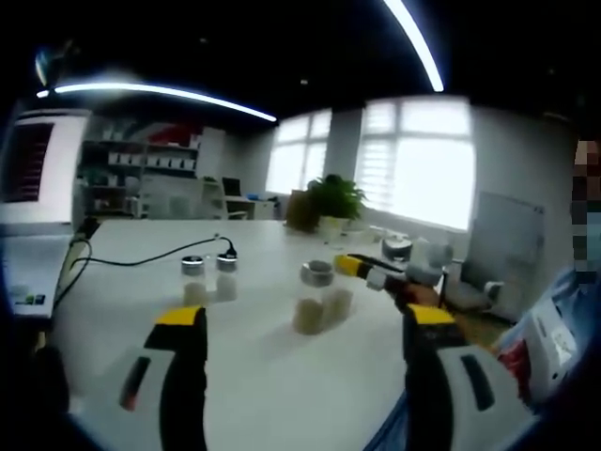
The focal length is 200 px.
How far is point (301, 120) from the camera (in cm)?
372.0
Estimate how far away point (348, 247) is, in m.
1.002
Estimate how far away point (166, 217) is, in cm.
118.2
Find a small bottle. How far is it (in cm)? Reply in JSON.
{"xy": [192, 263], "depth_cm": 30.1}
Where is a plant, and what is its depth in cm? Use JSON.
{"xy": [334, 196], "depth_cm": 107.4}
